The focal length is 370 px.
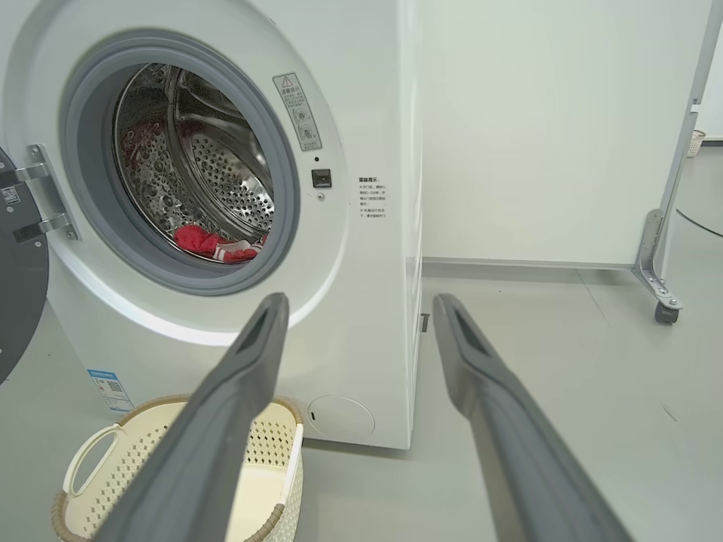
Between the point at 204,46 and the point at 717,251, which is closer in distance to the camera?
the point at 204,46

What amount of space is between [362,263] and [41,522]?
0.61 meters

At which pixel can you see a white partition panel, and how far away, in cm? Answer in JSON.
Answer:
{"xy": [541, 135], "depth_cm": 81.3}

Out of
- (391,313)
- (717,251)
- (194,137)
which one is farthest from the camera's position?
(717,251)

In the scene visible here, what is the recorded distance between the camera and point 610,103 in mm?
759

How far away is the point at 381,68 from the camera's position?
315 mm

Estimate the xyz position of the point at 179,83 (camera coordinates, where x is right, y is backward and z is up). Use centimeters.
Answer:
(-33.5, -65.4, 34.6)

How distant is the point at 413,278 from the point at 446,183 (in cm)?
48.7

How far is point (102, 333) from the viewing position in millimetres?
538

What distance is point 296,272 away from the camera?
1.473ft

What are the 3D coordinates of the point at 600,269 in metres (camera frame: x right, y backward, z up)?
(0.658, -1.043, 0.003)

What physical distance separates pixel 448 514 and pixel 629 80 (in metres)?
0.85

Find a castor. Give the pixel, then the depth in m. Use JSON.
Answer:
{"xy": [665, 314], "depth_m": 0.805}

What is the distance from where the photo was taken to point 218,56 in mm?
348

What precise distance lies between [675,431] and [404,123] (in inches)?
25.17

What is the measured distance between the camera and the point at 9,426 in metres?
0.67

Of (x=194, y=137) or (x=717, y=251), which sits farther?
(x=717, y=251)

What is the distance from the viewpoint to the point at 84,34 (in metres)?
0.35

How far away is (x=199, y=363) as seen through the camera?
0.53 meters
